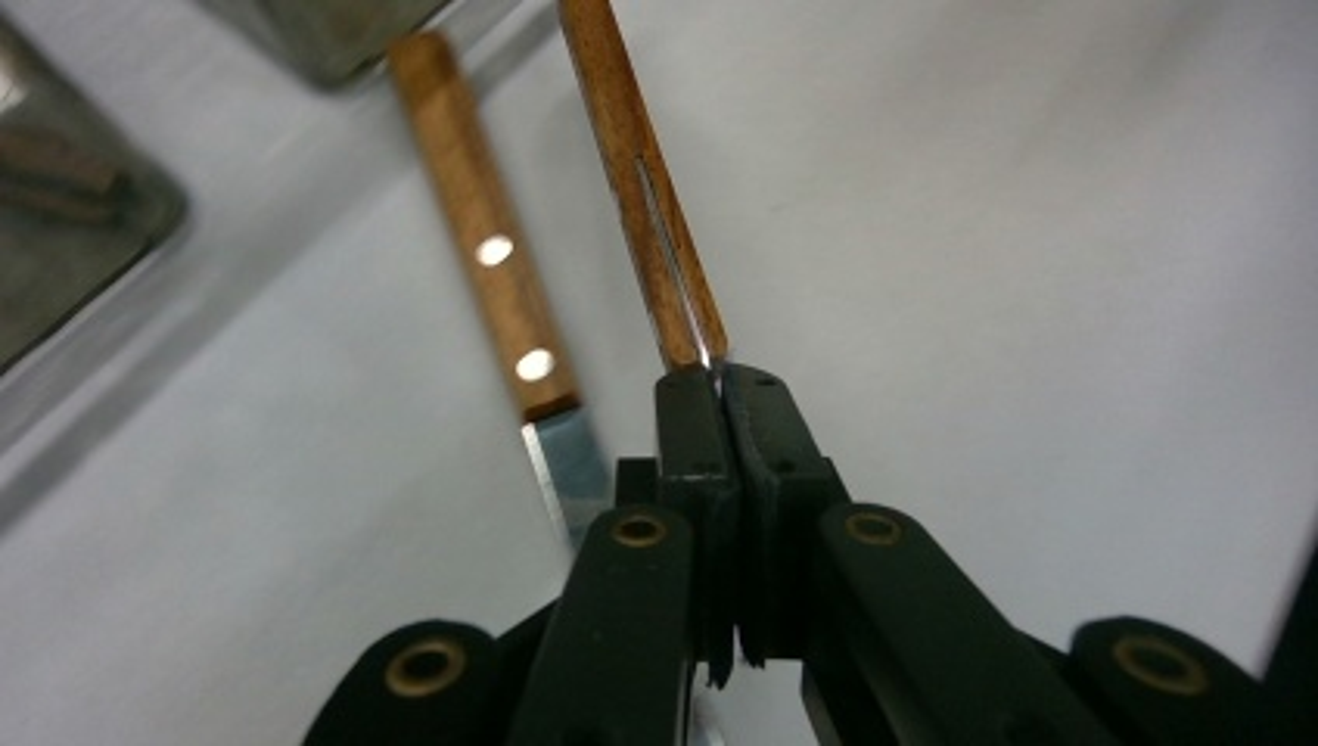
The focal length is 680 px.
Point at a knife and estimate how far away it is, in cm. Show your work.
Position in the image: (486, 262)
Opposite edges: (476, 296), (535, 275)
Apparent span = sqrt((535 - 476)^2 + (296 - 275)^2) = 63 px
Physical span ≈ 1.3 cm
Depth = focal length * physical span / apparent span = 680 * 1.3 / 63 = 14.0 cm
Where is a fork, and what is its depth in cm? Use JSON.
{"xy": [635, 188], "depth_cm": 10.7}
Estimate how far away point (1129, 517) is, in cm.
14.8
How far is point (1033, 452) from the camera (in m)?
0.151
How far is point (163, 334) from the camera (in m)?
0.141
